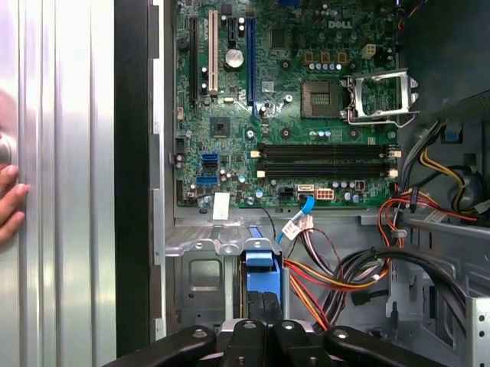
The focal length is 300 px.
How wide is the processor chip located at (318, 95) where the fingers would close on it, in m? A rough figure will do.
0.04
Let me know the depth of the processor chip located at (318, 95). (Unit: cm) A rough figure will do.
33
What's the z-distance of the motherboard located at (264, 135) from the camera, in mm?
327
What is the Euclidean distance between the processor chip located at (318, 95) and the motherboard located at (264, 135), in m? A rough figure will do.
0.07
